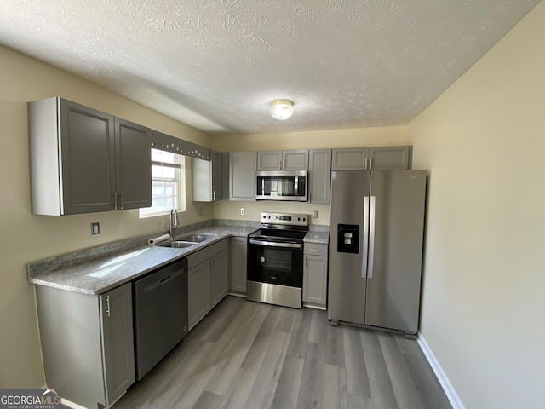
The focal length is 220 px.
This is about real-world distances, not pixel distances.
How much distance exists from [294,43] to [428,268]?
7.78 feet

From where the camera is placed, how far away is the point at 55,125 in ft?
4.77

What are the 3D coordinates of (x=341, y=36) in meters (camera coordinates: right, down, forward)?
(0.41, -0.99, 1.29)

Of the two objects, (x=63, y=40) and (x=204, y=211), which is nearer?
(x=63, y=40)

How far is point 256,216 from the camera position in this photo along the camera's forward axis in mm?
3758

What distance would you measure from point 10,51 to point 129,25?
0.96 m

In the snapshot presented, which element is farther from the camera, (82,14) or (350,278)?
(350,278)

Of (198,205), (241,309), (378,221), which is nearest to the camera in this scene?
(378,221)

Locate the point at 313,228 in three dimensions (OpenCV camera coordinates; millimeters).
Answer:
(653, 384, 3475)

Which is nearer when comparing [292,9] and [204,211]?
[292,9]

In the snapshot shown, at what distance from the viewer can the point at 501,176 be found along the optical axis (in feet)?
4.25

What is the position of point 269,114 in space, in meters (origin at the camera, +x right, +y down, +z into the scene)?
(-0.04, -1.11, 2.71)

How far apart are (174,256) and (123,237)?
67 centimetres

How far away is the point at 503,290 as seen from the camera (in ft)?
4.10

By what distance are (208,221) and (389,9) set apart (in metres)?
3.38

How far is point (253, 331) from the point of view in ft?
8.17

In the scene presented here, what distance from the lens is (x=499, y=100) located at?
1.33m

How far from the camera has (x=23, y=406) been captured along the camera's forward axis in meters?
1.49

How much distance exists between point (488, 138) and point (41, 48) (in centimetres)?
298

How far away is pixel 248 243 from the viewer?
314 centimetres

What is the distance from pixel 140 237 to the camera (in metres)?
2.46

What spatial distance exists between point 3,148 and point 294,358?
277 centimetres

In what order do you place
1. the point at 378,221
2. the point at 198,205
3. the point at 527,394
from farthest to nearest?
1. the point at 198,205
2. the point at 378,221
3. the point at 527,394
